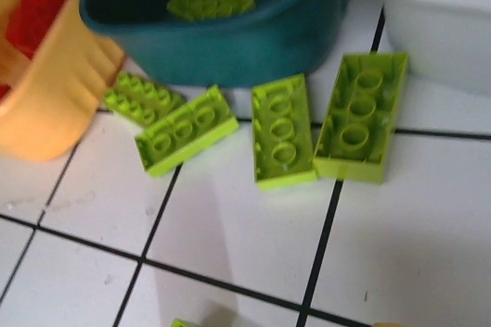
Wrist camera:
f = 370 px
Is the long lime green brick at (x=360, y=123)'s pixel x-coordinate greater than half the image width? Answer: Yes.
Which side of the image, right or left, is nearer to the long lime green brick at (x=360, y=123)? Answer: Right.
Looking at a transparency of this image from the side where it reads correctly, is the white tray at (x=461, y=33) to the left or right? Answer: Right.
